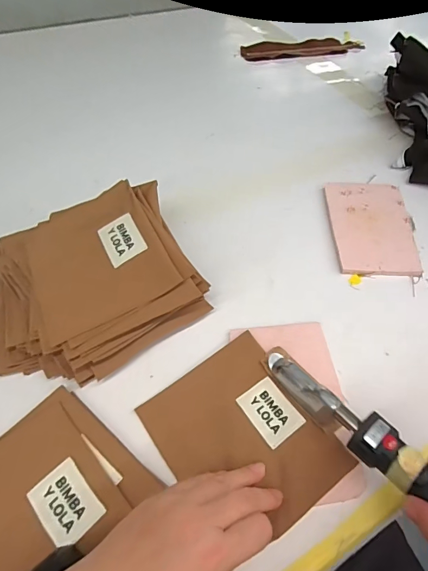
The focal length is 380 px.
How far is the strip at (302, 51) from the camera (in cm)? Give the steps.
Opposite edges: (240, 54), (362, 43)
Actual size: about 29.8 cm
Size in pixels = sqrt((362 - 240)^2 + (54 - 43)^2) = 122 px
Depth = focal length * actual size / size in pixels = 380 * 29.8 / 122 = 92.8 cm
